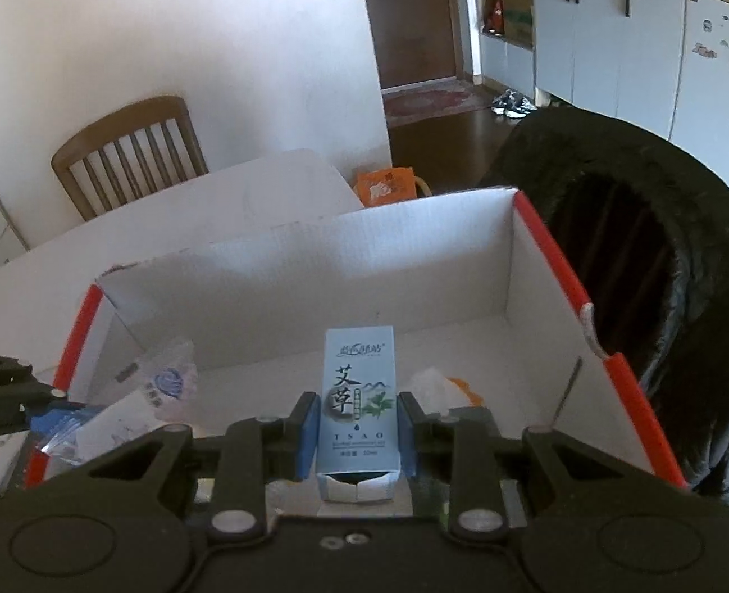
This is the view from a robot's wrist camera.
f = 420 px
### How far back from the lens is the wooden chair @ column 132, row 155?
1065 millimetres

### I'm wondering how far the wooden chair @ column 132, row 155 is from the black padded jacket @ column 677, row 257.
1300 millimetres

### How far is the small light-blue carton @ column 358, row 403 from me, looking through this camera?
142 millimetres

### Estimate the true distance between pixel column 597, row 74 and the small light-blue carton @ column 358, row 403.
2170 millimetres

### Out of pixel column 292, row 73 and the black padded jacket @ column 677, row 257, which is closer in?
The black padded jacket @ column 677, row 257

